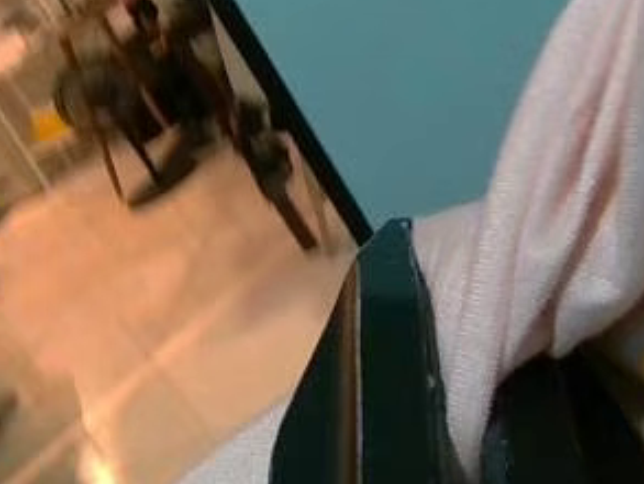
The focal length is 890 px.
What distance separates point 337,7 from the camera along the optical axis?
2.838ft

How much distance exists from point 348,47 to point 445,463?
83.7 centimetres

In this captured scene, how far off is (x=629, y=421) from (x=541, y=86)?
3.0cm

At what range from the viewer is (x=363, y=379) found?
7.6cm

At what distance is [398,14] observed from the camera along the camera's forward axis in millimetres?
860

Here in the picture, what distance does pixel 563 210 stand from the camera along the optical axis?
7.1 cm

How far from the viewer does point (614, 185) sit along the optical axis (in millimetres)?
69

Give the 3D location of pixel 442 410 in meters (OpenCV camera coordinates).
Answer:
(0.010, 0.014, 0.075)

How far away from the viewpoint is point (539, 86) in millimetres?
75

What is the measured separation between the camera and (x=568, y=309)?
0.073 m

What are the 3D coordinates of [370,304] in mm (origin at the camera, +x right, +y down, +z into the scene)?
(4, 5, 81)

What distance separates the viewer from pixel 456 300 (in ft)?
0.263

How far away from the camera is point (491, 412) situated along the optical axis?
76mm

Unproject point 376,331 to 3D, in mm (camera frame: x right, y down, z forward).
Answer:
(5, 8, 79)

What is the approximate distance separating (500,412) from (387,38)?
2.720ft
